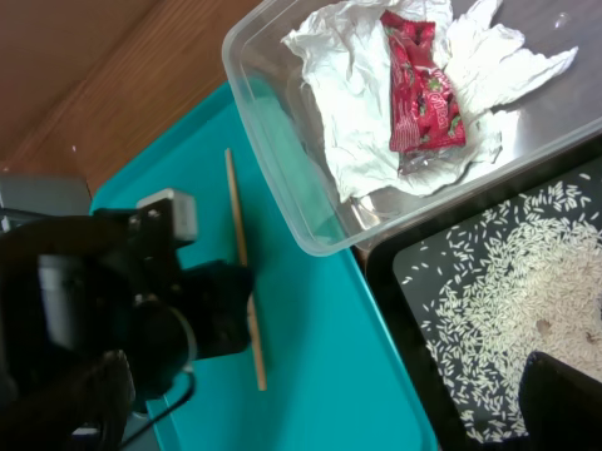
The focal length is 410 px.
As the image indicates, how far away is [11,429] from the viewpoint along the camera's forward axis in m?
0.063

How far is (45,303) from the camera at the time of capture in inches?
7.72

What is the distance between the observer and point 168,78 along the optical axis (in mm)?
478

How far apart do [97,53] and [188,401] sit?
439mm

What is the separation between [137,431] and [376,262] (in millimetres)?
319

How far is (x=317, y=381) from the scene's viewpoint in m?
0.376

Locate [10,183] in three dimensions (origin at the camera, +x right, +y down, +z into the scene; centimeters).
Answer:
(-32.4, -4.7, 47.1)

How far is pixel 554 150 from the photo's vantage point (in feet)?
0.874

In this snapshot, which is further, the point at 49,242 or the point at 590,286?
the point at 590,286

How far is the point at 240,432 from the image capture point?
42.1 centimetres

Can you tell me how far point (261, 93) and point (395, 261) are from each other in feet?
0.580

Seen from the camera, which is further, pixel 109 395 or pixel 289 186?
pixel 289 186

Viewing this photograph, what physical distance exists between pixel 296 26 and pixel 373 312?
241 mm

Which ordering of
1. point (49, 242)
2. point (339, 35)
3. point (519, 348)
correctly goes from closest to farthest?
point (49, 242) → point (519, 348) → point (339, 35)

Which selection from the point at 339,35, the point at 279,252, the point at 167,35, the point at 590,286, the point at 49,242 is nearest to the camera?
the point at 49,242

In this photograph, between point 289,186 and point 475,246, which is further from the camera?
point 475,246

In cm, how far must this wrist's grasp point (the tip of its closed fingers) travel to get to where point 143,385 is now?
19.2

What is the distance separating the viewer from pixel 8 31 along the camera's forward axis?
451mm

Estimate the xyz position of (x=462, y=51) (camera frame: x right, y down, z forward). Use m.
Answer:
(0.121, -0.130, 0.297)

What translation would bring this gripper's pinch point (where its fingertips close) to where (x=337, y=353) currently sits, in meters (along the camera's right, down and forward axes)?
(0.029, 0.082, 0.272)

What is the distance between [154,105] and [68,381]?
46.5 cm

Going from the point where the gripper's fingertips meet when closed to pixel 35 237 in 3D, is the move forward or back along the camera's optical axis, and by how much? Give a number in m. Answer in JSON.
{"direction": "forward", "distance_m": 0.103}

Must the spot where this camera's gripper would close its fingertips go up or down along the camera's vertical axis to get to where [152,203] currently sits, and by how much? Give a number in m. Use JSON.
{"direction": "up", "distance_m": 0.051}

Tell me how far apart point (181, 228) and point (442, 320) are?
0.217 m

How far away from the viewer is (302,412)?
385 mm

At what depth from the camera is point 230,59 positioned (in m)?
0.304

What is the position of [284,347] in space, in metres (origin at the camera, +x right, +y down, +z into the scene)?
(-0.016, 0.118, 0.396)
